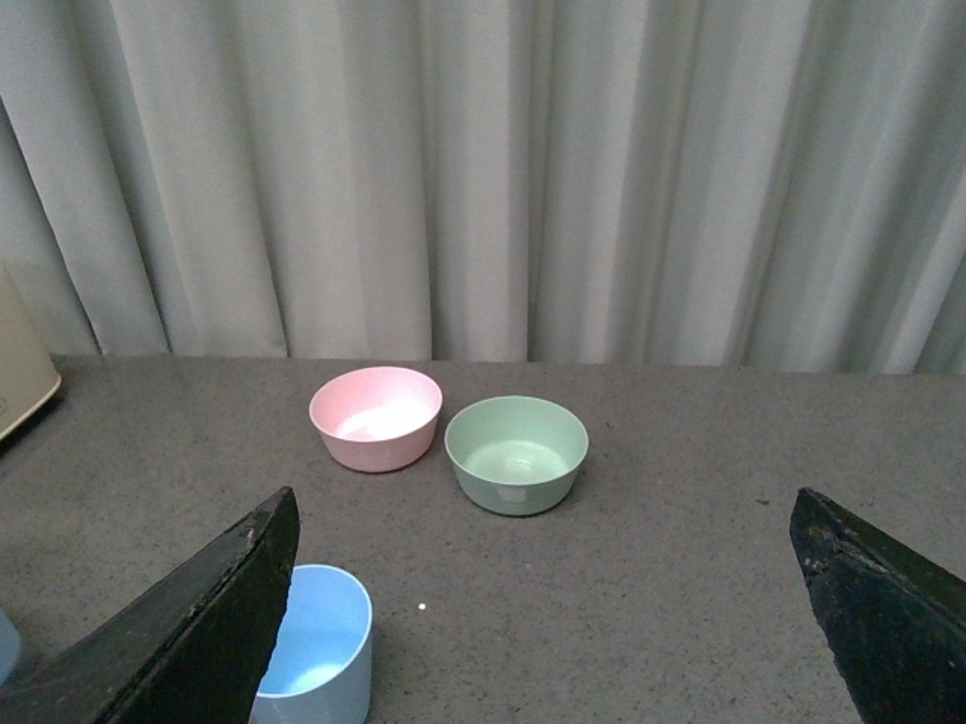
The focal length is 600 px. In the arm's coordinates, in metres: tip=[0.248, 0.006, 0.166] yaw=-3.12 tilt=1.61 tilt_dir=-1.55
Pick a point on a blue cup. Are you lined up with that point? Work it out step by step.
Blue cup: pixel (320, 685)
Spot straight below the gripper: below the image
Error right in the image ≈ -0.093 m
Error up in the image ≈ 0.105 m
Image right, in the arm's axes = (cos(yaw), sin(yaw)) = (cos(-3.12), sin(-3.12)) = (-1.000, -0.022)
Image up, in the arm's axes = (-sin(yaw), cos(yaw)) = (0.022, -1.000)
Move = error right · image right + error up · image up = -0.093 · (-1.000, -0.022) + 0.105 · (0.022, -1.000) = (0.095, -0.103) m
Target = tip + move = (0.248, 0.006) + (0.095, -0.103) = (0.343, -0.097) m
Distance to move = √(0.095² + (-0.103)²) = 0.140 m
Lined up (within 0.02 m)? 0.140 ≥ 0.02, so no
